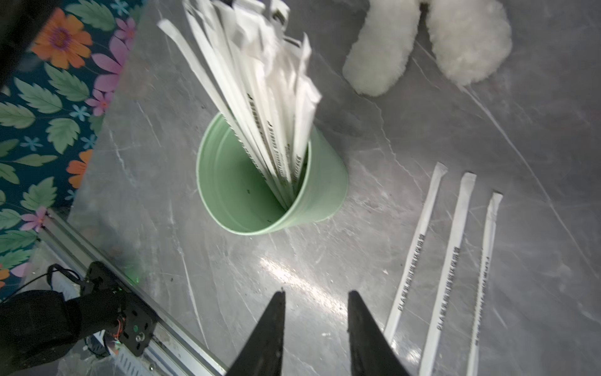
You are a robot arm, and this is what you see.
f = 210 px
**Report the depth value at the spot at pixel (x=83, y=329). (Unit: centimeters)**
33.7

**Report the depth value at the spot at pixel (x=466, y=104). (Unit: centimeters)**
25.7

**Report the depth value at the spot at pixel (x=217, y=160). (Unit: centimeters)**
18.8

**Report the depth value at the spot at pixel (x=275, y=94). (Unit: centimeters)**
11.9

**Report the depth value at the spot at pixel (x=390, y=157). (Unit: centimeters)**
27.8

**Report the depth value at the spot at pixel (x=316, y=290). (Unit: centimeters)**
29.1

